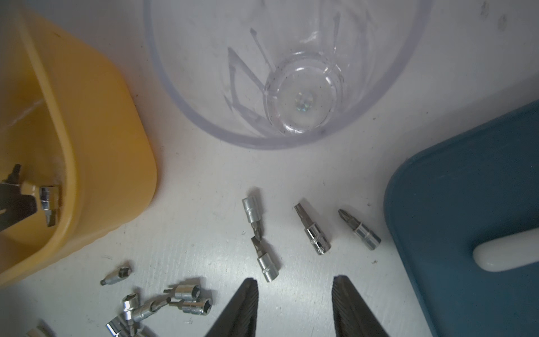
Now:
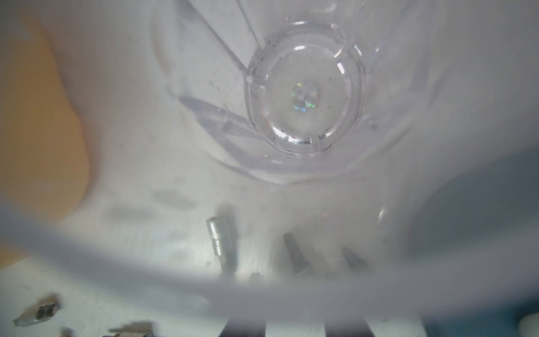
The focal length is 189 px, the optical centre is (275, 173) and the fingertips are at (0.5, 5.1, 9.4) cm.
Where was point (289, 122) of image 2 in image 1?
[294, 119]
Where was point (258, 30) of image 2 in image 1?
[271, 60]
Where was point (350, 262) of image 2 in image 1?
[345, 220]
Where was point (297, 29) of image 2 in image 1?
[297, 57]
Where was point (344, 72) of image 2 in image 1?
[330, 82]
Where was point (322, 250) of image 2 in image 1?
[324, 214]
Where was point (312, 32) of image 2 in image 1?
[307, 58]
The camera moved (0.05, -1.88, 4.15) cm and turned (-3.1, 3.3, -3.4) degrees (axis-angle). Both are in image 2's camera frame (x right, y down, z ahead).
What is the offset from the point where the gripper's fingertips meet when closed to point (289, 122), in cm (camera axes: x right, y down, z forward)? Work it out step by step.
Match in image 1: (294, 119)
Lens distortion: small, but non-square pixels can throw off triangulation
Estimated depth ~ 10.5 cm
Right of the camera ~ 0.8 cm
Down from the camera ~ -2.6 cm
From the fingertips = (right, down, depth) - fingertips = (0.8, -2.6, 10.5) - (0.5, 5.1, 9.4) = (0.3, -7.7, 1.1) cm
Would closing now pinch that exact spot? no
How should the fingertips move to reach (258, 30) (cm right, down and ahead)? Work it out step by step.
Match in image 1: (271, 60)
Lens distortion: small, but non-square pixels can throw off triangulation
Estimated depth ~ 10.3 cm
Right of the camera ~ -1.0 cm
Down from the camera ~ -7.3 cm
From the fingertips = (right, down, depth) - fingertips = (-1.0, -7.3, 10.3) - (0.5, 5.1, 9.4) = (-1.5, -12.4, 0.9) cm
Would closing now pinch that exact spot? no
